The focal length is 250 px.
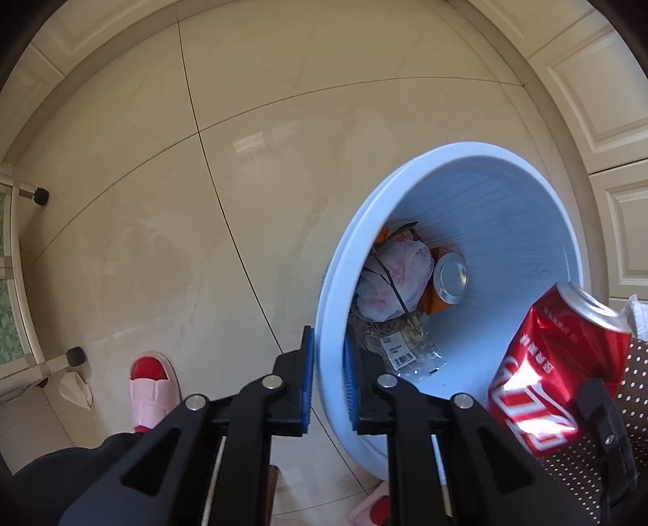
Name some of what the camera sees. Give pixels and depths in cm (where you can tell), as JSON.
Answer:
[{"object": "orange can", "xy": [447, 278], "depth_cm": 26.9}, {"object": "wrapper", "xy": [405, 354], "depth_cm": 28.4}, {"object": "tied plastic bag", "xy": [395, 278], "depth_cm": 26.4}, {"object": "pale blue trash bin", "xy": [506, 194], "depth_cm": 14.5}, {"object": "crumpled tissue", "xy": [75, 390]}]

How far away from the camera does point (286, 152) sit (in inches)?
13.81

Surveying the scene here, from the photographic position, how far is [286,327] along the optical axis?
0.355 meters

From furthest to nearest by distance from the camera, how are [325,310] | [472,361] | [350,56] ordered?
[350,56] → [472,361] → [325,310]

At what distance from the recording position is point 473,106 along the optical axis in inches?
15.79

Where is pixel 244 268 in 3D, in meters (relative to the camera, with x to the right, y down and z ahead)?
(-0.119, -0.002, 0.346)

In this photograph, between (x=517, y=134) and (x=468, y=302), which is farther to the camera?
(x=517, y=134)

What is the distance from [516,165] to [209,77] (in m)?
0.500

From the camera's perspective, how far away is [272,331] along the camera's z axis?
35.2cm

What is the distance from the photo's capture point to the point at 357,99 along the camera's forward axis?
1.196 ft

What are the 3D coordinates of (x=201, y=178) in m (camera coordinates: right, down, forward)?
(-0.195, -0.141, 0.334)

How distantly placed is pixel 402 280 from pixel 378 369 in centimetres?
18.8

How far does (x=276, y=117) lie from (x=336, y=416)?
410mm

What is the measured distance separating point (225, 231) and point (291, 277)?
11.9cm

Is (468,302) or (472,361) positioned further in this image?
(468,302)

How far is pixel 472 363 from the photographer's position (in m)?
0.235

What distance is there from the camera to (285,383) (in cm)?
7.8

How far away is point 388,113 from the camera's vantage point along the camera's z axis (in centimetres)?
37.3
